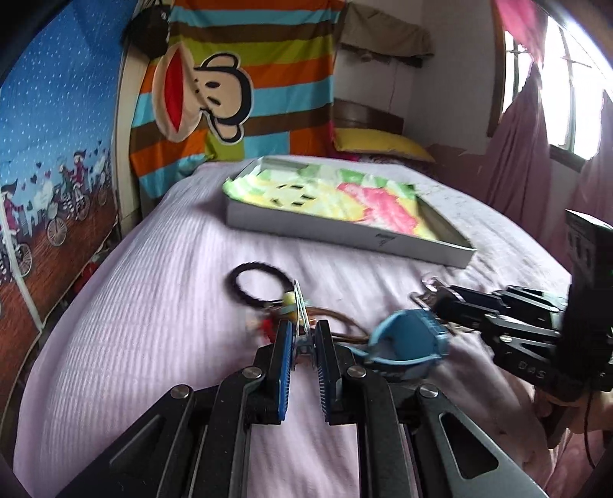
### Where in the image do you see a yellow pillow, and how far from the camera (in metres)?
379,148, 1.182 m

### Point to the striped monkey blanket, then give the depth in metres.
230,88, 1.123 m

